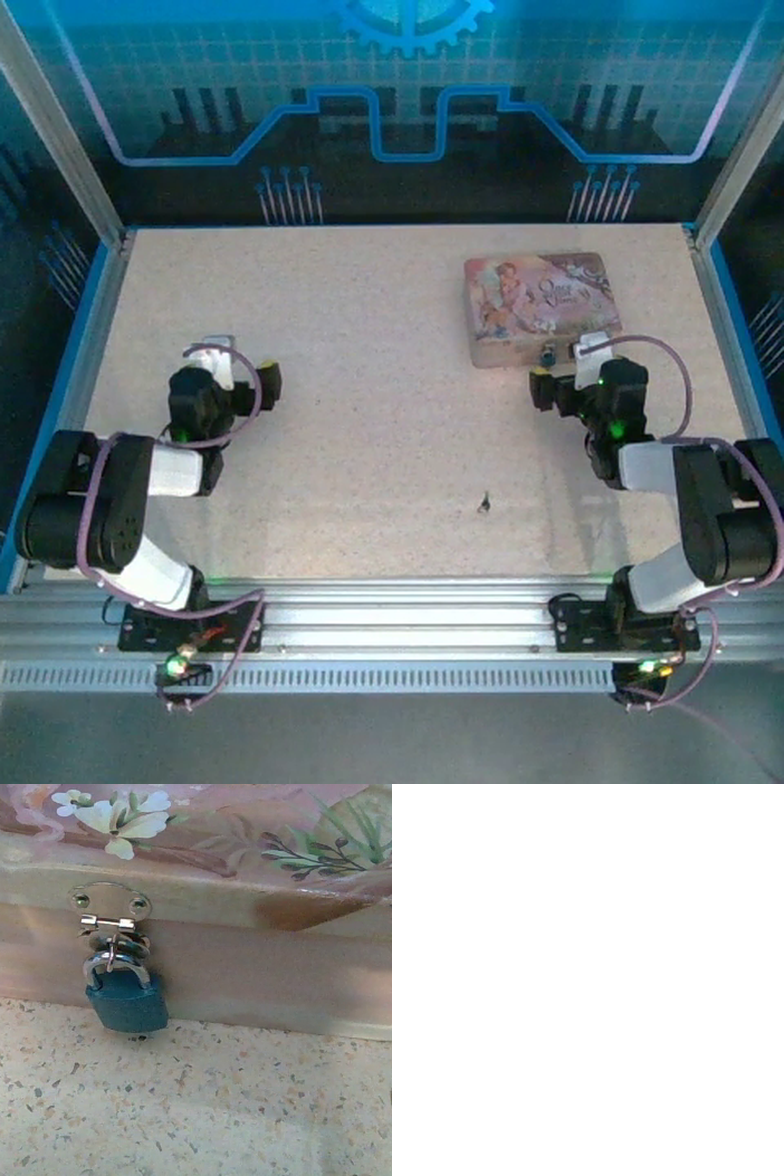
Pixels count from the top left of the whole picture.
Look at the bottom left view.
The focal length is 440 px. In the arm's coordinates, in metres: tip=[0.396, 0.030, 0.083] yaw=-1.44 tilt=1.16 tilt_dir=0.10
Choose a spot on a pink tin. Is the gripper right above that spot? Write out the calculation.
Pink tin: at (278, 947)
Where the gripper would land: (160, 1155)
Error right in the picture ~ 0.032 m
Error up in the picture ~ 0.044 m
Picture right, in the arm's axes = (cos(yaw), sin(yaw)) = (cos(-1.44), sin(-1.44)) = (0.130, -0.991)
Picture up, in the arm's axes = (-sin(yaw), cos(yaw)) = (0.991, 0.130)
Move = error right * picture right + error up * picture up = 0.032 * (0.130, -0.991) + 0.044 * (0.991, 0.130) = (0.048, -0.026) m
New position = tip + move = (0.396, 0.030) + (0.048, -0.026) = (0.444, 0.004) m
Length of the move = sqrt(0.048**2 + (-0.026)**2) = 0.055 m
Lined up (within 0.02 m)? 0.055 >= 0.02, so no
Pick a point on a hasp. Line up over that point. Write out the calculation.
Hasp: at (108, 912)
Where the gripper would land: (160, 1155)
Error right in the picture ~ -0.018 m
Error up in the picture ~ 0.047 m
Picture right, in the arm's axes = (cos(yaw), sin(yaw)) = (cos(-1.44), sin(-1.44)) = (0.130, -0.991)
Picture up, in the arm's axes = (-sin(yaw), cos(yaw)) = (0.991, 0.130)
Move = error right * picture right + error up * picture up = -0.018 * (0.130, -0.991) + 0.047 * (0.991, 0.130) = (0.044, 0.024) m
New position = tip + move = (0.396, 0.030) + (0.044, 0.024) = (0.440, 0.054) m
Length of the move = sqrt(0.044**2 + 0.024**2) = 0.050 m
Lined up before the move (within 0.02 m)? 0.050 >= 0.02, so no
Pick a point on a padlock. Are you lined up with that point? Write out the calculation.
Padlock: at (128, 1002)
Where the gripper would land: (160, 1155)
Error right in the picture ~ -0.013 m
Error up in the picture ~ 0.039 m
Picture right, in the arm's axes = (cos(yaw), sin(yaw)) = (cos(-1.44), sin(-1.44)) = (0.130, -0.991)
Picture up, in the arm's axes = (-sin(yaw), cos(yaw)) = (0.991, 0.130)
Move = error right * picture right + error up * picture up = -0.013 * (0.130, -0.991) + 0.039 * (0.991, 0.130) = (0.037, 0.018) m
New position = tip + move = (0.396, 0.030) + (0.037, 0.018) = (0.433, 0.048) m
Length of the move = sqrt(0.037**2 + 0.018**2) = 0.041 m
Lined up (within 0.02 m)? 0.041 >= 0.02, so no
